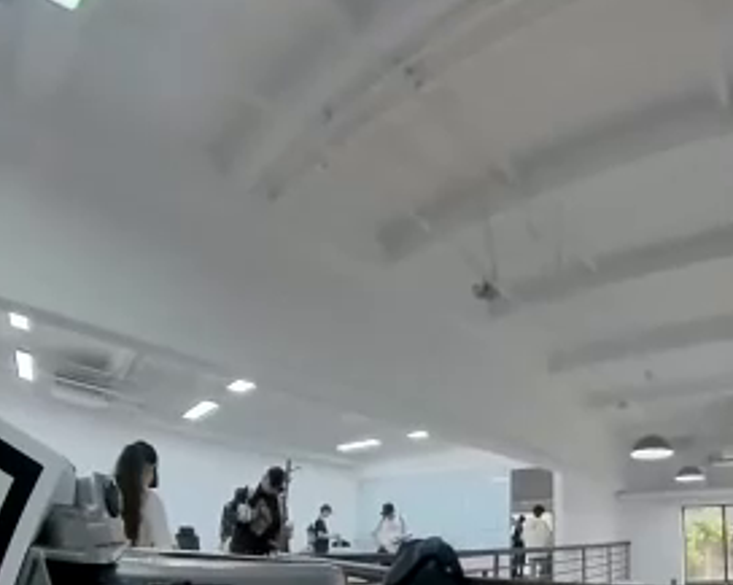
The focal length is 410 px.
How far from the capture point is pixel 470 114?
8.020 ft

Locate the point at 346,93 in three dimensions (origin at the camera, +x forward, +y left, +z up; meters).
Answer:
(2.369, 0.155, 1.059)

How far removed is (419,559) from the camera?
126.0 cm

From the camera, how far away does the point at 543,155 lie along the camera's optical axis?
252.3cm

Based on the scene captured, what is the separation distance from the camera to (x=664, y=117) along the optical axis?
204.3 centimetres

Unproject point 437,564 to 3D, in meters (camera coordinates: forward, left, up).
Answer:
(1.217, -0.185, -0.928)

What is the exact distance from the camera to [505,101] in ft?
7.630

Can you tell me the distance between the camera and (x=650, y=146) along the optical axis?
7.150ft

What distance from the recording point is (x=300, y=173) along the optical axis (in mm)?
2867

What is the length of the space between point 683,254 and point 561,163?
1.304 metres

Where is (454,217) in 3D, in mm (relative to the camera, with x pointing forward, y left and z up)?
(3066, -596, 556)

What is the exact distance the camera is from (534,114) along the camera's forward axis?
234.1 cm

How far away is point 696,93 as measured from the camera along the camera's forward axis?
1854mm
